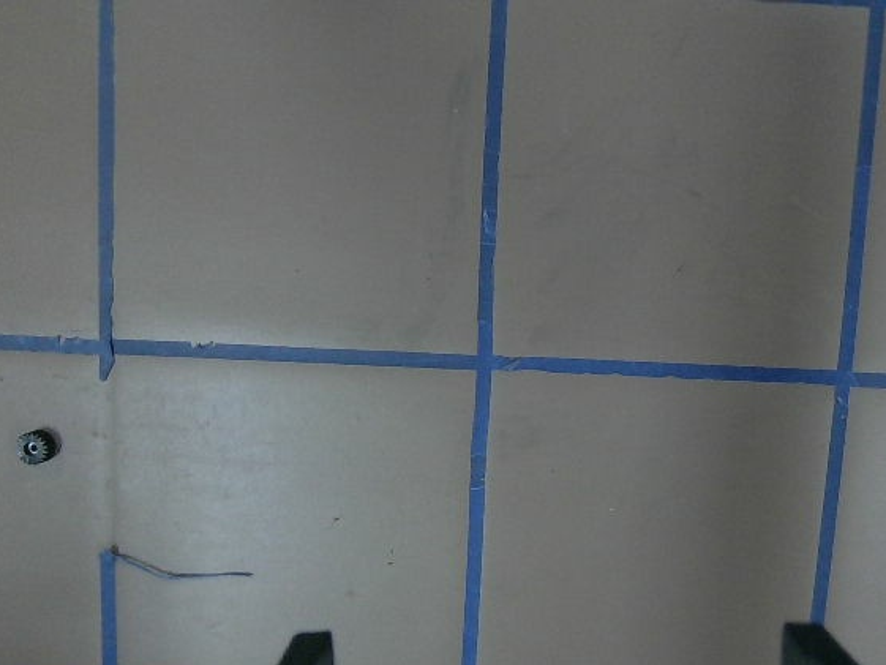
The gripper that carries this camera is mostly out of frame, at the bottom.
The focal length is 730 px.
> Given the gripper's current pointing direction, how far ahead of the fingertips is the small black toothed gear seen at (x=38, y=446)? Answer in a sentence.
The axial distance from the jaws to the small black toothed gear seen at (x=38, y=446) is 0.317 m.
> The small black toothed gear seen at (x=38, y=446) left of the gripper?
Yep.
